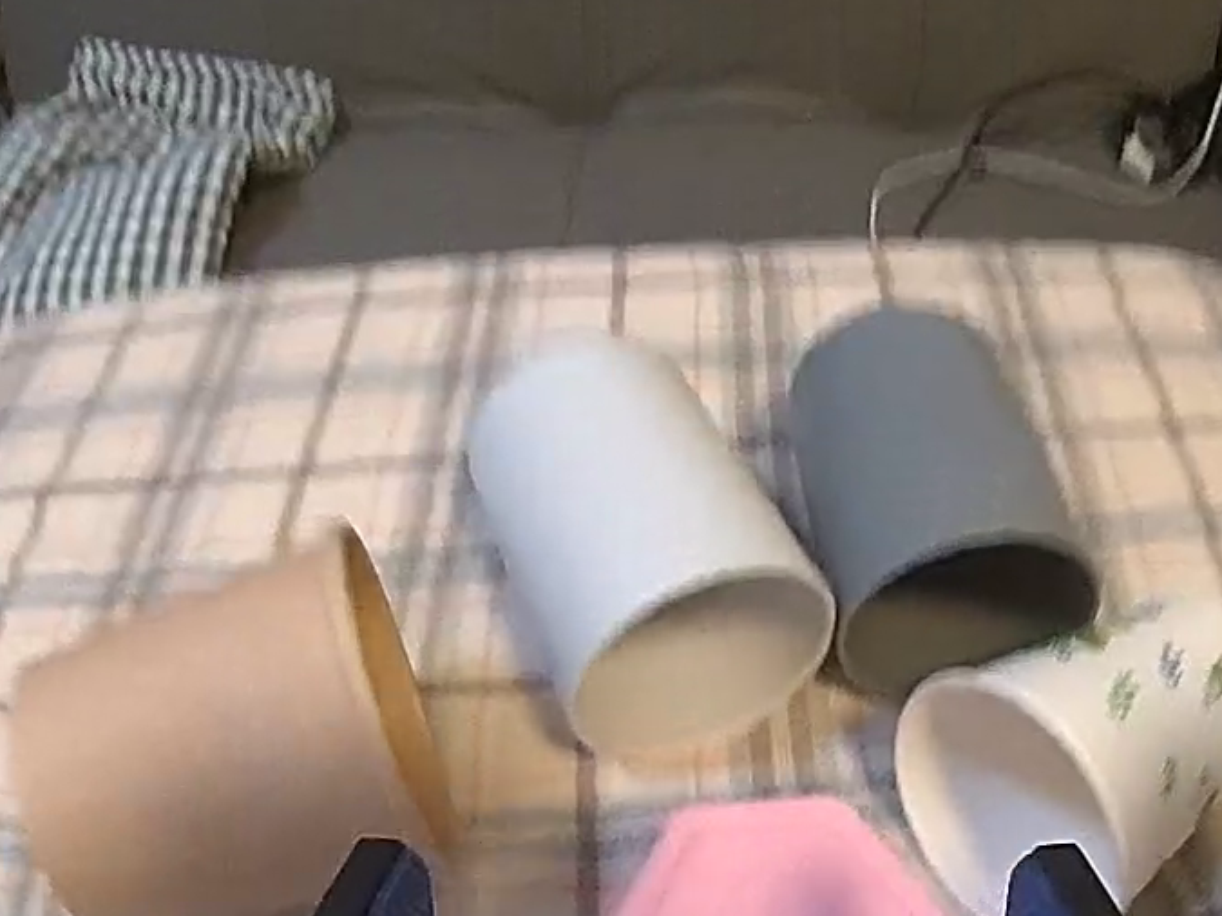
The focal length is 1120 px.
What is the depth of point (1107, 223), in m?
0.846
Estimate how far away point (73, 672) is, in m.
0.221
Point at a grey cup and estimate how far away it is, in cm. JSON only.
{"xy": [931, 489], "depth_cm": 27.3}
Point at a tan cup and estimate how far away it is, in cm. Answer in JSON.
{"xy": [207, 761], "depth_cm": 20.8}
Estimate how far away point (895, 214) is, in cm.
83.1
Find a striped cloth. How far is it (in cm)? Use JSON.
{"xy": [89, 227], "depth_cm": 72.3}
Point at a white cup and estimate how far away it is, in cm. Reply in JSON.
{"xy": [641, 553], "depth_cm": 25.6}
